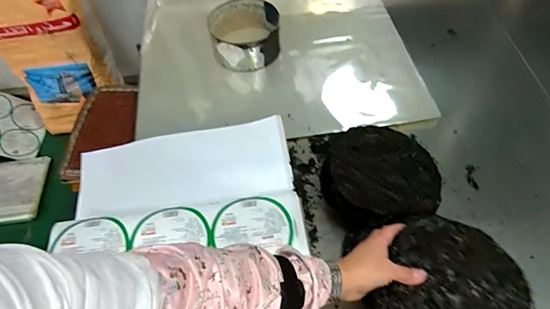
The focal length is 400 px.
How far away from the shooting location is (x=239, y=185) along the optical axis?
0.934 metres

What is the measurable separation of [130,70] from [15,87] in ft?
1.665

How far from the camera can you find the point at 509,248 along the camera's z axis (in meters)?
0.784

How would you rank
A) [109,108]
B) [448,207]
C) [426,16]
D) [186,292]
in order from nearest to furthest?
[186,292] < [448,207] < [109,108] < [426,16]

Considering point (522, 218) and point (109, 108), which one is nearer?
point (522, 218)

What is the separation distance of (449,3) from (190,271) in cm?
158.4

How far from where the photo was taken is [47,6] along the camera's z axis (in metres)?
1.298

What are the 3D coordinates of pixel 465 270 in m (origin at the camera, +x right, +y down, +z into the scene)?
(0.271, 0.165, 0.572)

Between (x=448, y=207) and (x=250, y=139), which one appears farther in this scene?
(x=250, y=139)

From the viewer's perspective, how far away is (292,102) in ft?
3.985

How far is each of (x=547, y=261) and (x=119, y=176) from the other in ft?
3.033

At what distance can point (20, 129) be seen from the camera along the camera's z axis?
5.795 feet

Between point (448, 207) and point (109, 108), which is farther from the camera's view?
point (109, 108)

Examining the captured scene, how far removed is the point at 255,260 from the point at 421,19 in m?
1.509

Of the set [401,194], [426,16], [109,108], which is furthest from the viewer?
[426,16]

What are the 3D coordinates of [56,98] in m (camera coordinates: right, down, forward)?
(-0.890, -0.230, 1.595)

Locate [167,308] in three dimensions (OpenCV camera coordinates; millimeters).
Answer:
(-90, 129, 333)

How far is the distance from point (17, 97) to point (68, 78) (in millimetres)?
503

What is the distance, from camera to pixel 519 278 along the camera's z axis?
22.15 inches

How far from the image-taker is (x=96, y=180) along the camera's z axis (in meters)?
0.948

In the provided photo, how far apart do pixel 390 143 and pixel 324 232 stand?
23.1 cm

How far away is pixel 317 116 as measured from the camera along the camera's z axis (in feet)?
3.112

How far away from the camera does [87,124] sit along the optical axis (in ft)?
4.018
